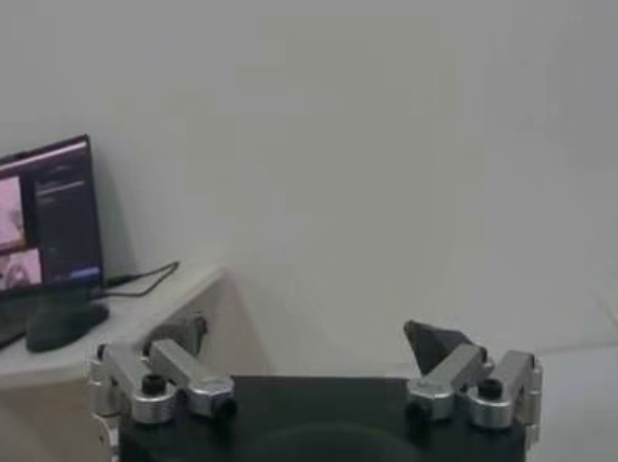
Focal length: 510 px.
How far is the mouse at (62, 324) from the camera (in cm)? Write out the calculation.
Real size ~ 9.6 cm
Edges: (25, 334), (108, 314)
Size in the image = sqrt((108 - 25)**2 + (334 - 314)**2) = 85 px
Depth = focal length * real size / size in the image = 510 * 9.6 / 85 = 57.6 cm
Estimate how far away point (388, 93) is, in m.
0.715
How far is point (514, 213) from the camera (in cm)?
68.7
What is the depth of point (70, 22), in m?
0.849
